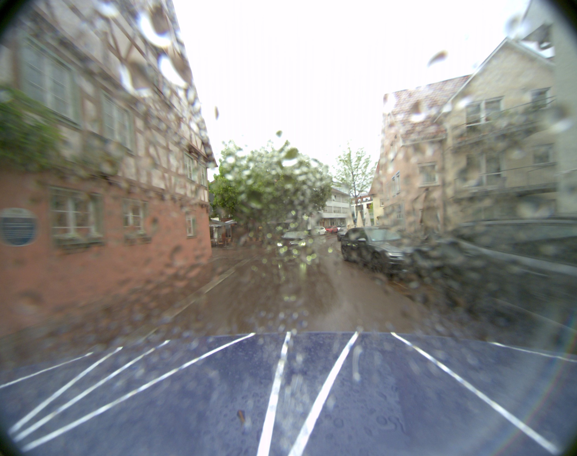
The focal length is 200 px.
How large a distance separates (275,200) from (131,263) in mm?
17644

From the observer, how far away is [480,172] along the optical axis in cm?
1115

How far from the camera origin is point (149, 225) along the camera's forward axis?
6.53 meters

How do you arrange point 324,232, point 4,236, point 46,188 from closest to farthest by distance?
1. point 4,236
2. point 46,188
3. point 324,232

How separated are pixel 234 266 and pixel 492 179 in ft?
47.0

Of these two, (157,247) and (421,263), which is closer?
(421,263)

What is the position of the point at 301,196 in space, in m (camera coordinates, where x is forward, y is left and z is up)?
(27.77, -1.68, 4.58)

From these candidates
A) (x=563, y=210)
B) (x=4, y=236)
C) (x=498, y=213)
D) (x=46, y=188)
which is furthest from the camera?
(x=498, y=213)

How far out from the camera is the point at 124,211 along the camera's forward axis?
5.84 m

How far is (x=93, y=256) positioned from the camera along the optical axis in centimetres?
463

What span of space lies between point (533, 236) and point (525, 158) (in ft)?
41.8

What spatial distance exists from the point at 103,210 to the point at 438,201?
15.2 m

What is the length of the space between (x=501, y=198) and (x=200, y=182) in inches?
600

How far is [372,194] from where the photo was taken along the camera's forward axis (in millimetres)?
29682

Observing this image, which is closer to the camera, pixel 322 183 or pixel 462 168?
pixel 462 168

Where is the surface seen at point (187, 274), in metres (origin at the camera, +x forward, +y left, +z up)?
(7.85, 3.94, -1.70)

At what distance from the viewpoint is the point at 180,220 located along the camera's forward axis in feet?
27.6

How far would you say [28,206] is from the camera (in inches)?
138

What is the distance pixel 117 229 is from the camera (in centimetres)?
529

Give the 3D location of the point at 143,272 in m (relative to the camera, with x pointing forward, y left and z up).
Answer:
(6.19, 4.45, -1.28)

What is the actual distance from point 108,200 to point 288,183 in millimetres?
18599

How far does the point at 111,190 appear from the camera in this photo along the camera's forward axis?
512cm
